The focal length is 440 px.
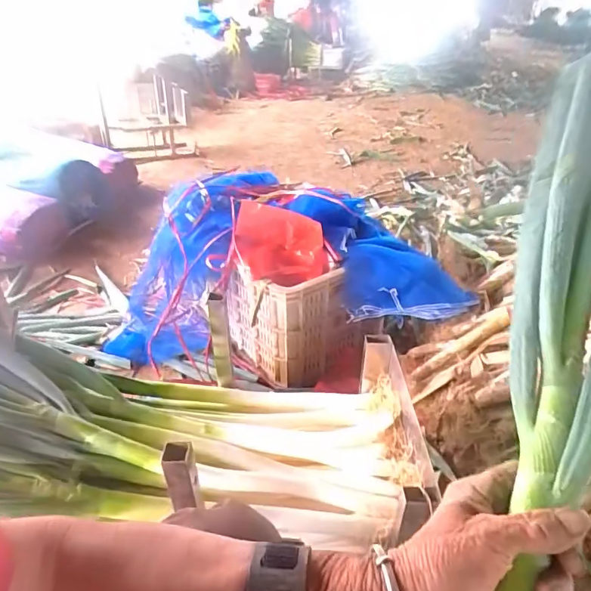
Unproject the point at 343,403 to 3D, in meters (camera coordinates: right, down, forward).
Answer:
(0.077, 0.174, 0.714)

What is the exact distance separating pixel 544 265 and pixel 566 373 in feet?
0.27

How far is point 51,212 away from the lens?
1.76 meters

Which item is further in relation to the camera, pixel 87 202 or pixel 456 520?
pixel 87 202

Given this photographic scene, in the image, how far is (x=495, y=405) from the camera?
31.16 inches

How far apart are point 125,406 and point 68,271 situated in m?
1.21

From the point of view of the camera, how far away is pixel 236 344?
1224 mm

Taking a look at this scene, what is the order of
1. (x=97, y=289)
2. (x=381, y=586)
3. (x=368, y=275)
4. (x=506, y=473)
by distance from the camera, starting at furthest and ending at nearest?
(x=97, y=289) > (x=368, y=275) > (x=506, y=473) > (x=381, y=586)

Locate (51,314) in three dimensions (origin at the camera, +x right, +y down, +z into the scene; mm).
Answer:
(-752, 59, 1365)

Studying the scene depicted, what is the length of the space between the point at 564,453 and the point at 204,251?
2.936 ft

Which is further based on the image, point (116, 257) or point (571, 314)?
point (116, 257)

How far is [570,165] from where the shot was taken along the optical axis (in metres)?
0.35

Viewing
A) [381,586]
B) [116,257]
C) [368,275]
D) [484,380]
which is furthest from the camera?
[116,257]

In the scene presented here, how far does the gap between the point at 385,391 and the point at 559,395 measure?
1.365ft

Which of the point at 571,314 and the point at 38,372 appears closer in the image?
the point at 571,314

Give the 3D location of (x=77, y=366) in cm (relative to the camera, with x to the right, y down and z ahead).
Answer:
(-31.6, 10.2, 64.1)

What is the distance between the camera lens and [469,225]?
1867 millimetres

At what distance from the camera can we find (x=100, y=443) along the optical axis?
539mm

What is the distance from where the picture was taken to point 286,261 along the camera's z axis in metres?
1.05

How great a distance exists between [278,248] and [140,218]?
113.8 centimetres

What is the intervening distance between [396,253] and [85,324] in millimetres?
933

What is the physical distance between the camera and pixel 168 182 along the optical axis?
2633mm

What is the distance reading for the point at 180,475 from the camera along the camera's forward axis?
1.402 ft
